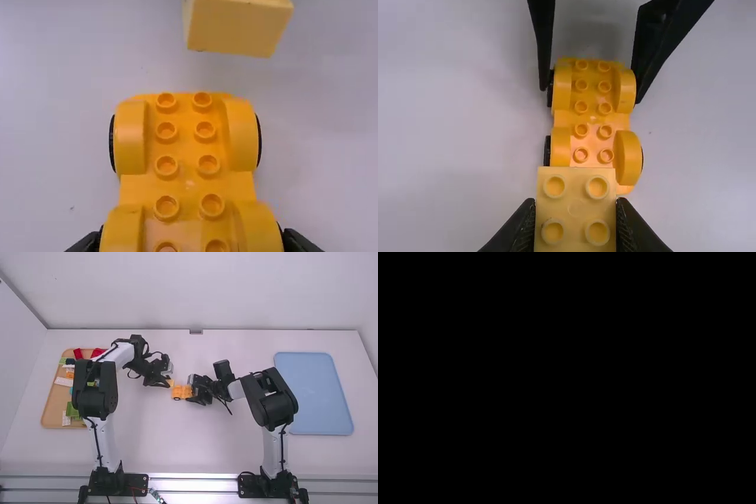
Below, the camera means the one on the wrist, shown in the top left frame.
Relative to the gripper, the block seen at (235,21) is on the right.
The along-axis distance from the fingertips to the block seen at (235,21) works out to 1.1 inches.
